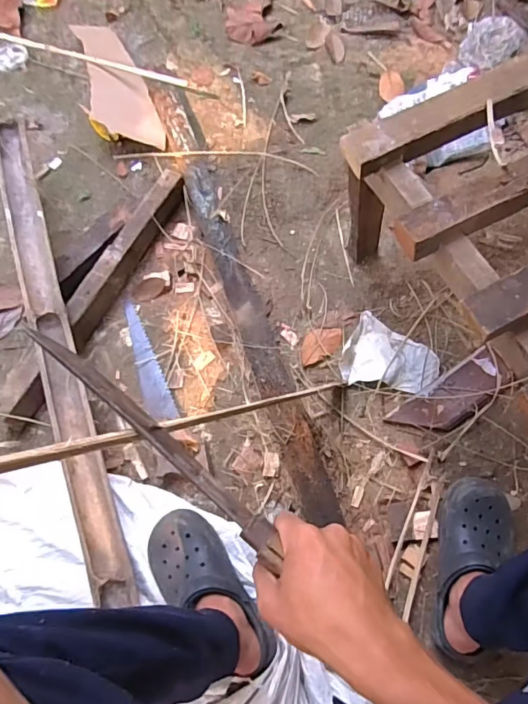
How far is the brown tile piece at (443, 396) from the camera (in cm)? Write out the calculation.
Edges: (389, 423), (493, 352)
Actual size: about 23.4 cm
Size in pixels = sqrt((493 - 389)^2 + (423 - 352)^2) = 126 px
Focal length: about 480 px
Distance = focal length * actual size / size in pixels = 480 * 23.4 / 126 = 89.1 cm
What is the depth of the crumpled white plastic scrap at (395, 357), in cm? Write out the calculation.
Edges: (347, 340), (428, 390)
Actual size: about 18.4 cm
Size in pixels = sqrt((428 - 347)^2 + (390 - 340)^2) = 95 px
Distance = focal length * actual size / size in pixels = 480 * 18.4 / 95 = 93.0 cm
